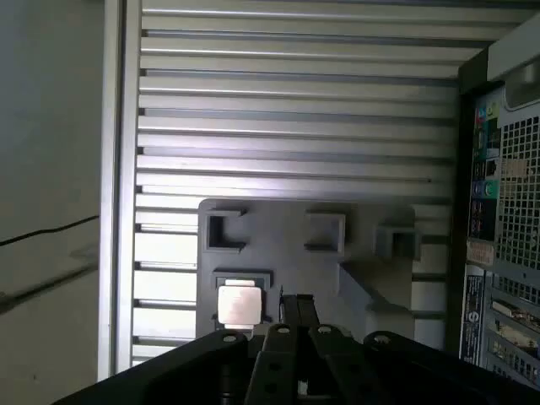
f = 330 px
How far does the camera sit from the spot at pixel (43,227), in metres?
approximately 1.189 metres
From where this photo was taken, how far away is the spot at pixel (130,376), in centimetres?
approximately 8.3 centimetres
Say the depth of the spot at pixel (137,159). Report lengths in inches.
approximately 13.4 inches
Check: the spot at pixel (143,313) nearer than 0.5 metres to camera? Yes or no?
yes
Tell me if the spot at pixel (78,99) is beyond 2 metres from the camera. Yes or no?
no
